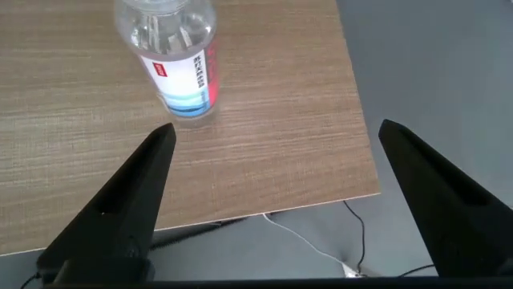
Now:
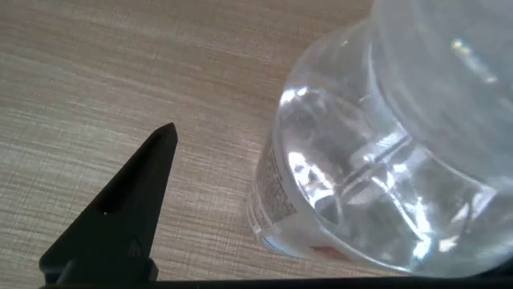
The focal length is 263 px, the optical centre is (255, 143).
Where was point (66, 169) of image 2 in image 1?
[34, 122]
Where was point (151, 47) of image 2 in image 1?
[59, 20]
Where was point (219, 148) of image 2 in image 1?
[137, 77]
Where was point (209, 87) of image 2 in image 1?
[115, 37]
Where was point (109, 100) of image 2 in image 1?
[43, 68]
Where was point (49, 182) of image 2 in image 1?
[25, 134]
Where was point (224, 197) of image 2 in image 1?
[151, 107]
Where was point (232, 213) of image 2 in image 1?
[159, 115]
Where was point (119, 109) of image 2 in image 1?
[53, 72]
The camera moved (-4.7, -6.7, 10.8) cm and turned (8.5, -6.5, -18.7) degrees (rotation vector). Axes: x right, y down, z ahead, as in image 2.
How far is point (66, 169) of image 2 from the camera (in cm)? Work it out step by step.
Same point in image 1: (34, 122)
Lens distortion: small
Corrected for the turn = (34, 122) rotated by (-8.5, 6.5, 18.7) degrees = (94, 102)
Shift in y = 102 − 169 = -67 px
Pixels from centre = 102 − 143 = -41 px
Depth = (focal length × move down − pixels from centre × move ahead) ÷ shift = (263 × (-6.7) − (-41) × 10.8) ÷ (-67) = (-1762.1 − (-442.8)) ÷ (-67) = -1319.3 ÷ (-67) = 19.7 cm
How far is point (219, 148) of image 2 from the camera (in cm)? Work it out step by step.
Same point in image 1: (137, 77)
Lens distortion: small
Corrected for the turn = (137, 77) rotated by (-8.5, 6.5, 18.7) degrees = (193, 91)
Shift in y = 91 − 148 = -57 px
Pixels from centre = 91 − 143 = -52 px
Depth = (focal length × move down − pixels from centre × move ahead) ÷ shift = (263 × (-6.7) − (-52) × 10.8) ÷ (-57) = (-1762.1 − (-561.6)) ÷ (-57) = -1200.5 ÷ (-57) = 21.1 cm
